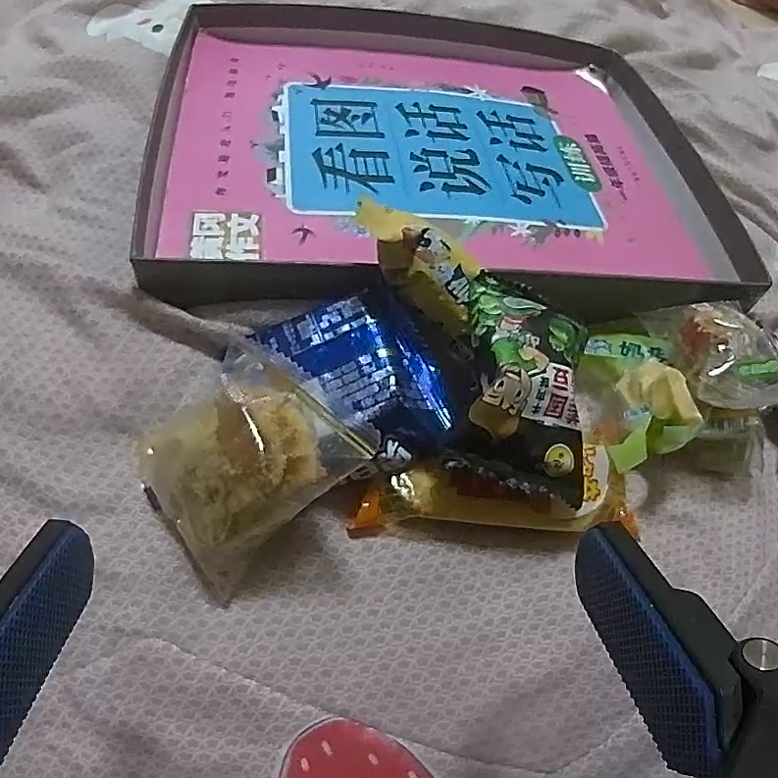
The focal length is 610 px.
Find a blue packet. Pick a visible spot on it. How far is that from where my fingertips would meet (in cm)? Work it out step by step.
Where the fingertips would meet: pixel (338, 513), depth ~ 13.1 cm
Blue packet: pixel (360, 350), depth ~ 19.6 cm
Forward = object depth - fingertip depth = 19.6 - 13.1 = 6.5 cm
Right of the fingertips ~ 0.7 cm
Down from the fingertips ~ -3.6 cm
Total distance = sqrt(forward**2 + right**2 + down**2) = sqrt(6.5**2 + 0.7**2 + (-3.6)**2) = 7.5 cm
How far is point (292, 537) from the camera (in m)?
0.191
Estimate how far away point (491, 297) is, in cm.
19.6
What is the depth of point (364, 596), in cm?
18.2
